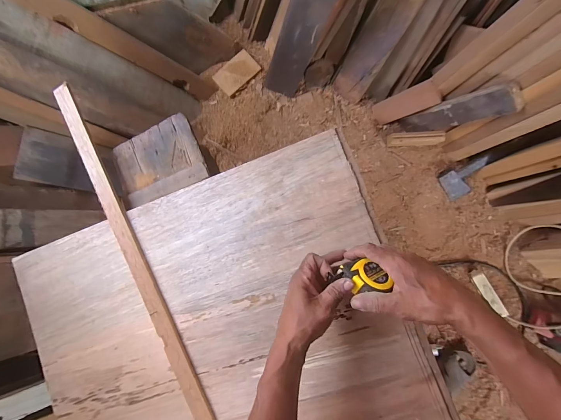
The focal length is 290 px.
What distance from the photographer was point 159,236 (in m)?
0.546

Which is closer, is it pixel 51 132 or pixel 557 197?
pixel 51 132

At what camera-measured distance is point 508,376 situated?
1.098ft

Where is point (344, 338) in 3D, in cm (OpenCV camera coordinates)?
(10.7, 21.5, 50.7)

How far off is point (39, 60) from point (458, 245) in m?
1.435

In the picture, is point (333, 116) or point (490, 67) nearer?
point (490, 67)

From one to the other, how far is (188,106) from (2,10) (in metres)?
0.542

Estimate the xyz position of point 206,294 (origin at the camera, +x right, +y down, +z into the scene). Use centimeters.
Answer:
(-13.9, 15.5, 54.0)

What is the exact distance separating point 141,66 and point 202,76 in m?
0.244

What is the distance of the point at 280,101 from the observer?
3.603ft

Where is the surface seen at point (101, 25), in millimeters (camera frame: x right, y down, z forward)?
(-516, -532, 787)

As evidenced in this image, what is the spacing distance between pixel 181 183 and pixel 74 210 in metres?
0.474

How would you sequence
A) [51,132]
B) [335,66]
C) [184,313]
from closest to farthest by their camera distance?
1. [184,313]
2. [51,132]
3. [335,66]

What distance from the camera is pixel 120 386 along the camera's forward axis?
22.17 inches

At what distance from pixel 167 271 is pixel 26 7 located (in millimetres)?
744

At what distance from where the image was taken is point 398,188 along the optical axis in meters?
1.131

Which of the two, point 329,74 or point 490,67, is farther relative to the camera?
point 329,74

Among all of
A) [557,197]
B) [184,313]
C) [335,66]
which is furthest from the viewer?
[335,66]

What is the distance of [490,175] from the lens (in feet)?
3.466

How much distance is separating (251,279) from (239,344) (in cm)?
12.1

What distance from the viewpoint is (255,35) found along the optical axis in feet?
3.613

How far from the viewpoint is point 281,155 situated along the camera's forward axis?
521mm

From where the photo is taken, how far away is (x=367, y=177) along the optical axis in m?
1.119
